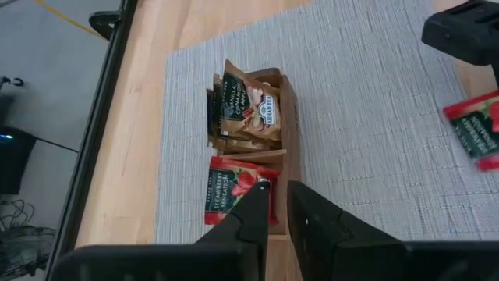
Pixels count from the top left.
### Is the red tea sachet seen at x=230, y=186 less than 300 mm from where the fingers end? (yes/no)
Yes.

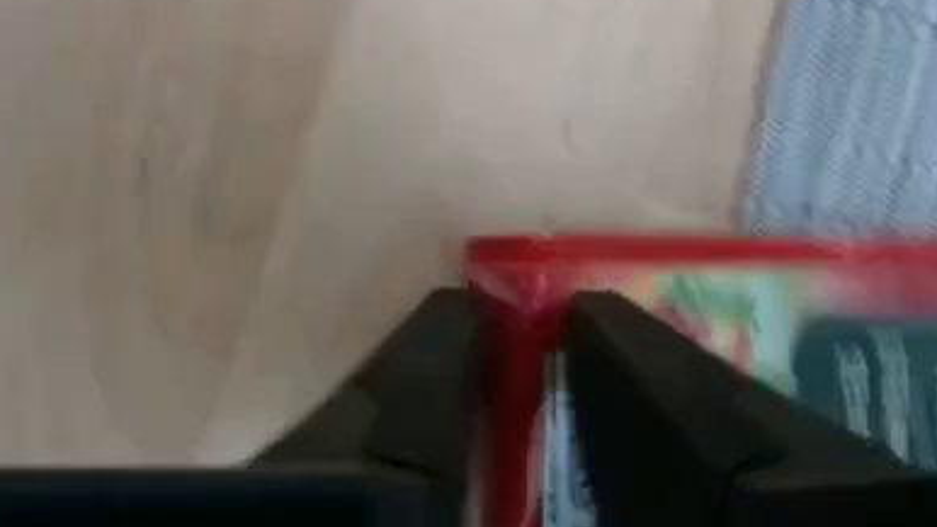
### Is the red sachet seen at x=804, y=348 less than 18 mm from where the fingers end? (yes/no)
No.

